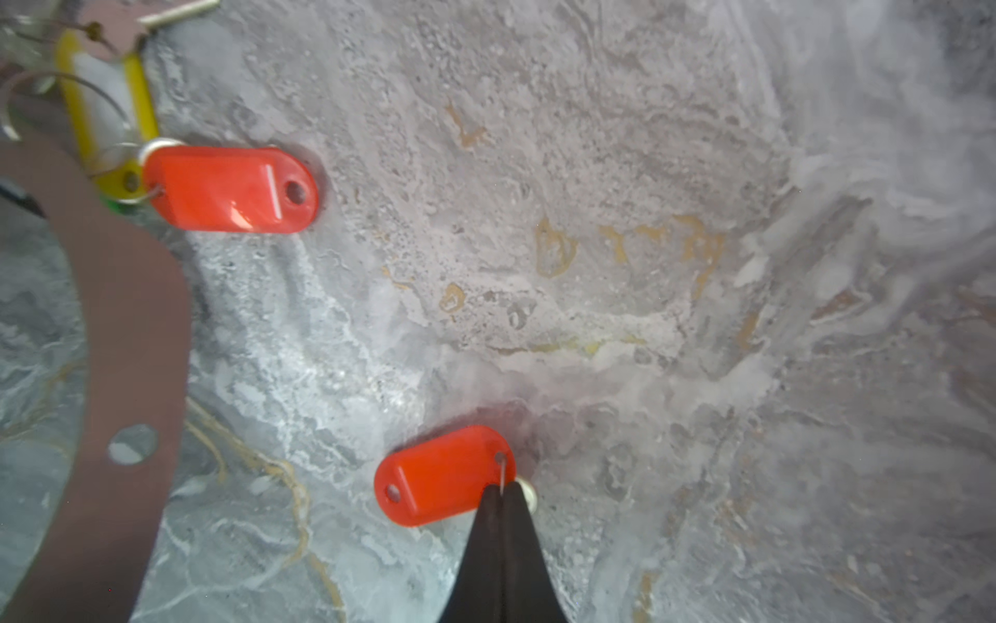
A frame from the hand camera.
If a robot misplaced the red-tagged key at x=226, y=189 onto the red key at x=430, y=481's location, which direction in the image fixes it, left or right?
left
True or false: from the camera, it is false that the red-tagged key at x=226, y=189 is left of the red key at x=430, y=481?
false
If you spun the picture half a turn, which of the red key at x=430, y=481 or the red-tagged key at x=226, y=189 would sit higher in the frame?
the red key
